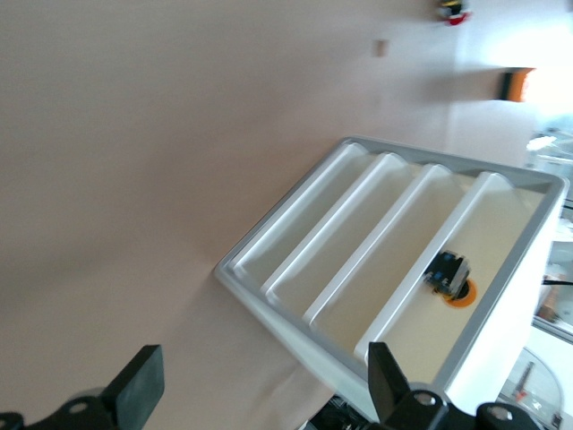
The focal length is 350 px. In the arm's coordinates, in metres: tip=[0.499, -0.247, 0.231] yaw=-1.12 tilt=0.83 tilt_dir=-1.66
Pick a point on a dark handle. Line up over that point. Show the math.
Dark handle: at (449, 278)
Spot straight below the gripper: (101, 201)
Gap right in the picture ≈ 0.225 m
Gap up in the picture ≈ -0.077 m
Picture right, in the arm's axes = (cos(yaw), sin(yaw)) = (cos(-1.12), sin(-1.12)) = (0.436, -0.900)
Picture up, in the arm's axes = (-sin(yaw), cos(yaw)) = (0.900, 0.436)
Move = gap right × picture right + gap up × picture up = 0.225 × (0.436, -0.900) + (-0.077) × (0.900, 0.436) = (0.029, -0.236) m
Goal = tip + move = (0.499, -0.247) + (0.029, -0.236) = (0.528, -0.483) m
Length of the move = √(0.029² + (-0.236)²) = 0.238 m
Already lined up (within 0.02 m)? 0.238 ≥ 0.02, so no
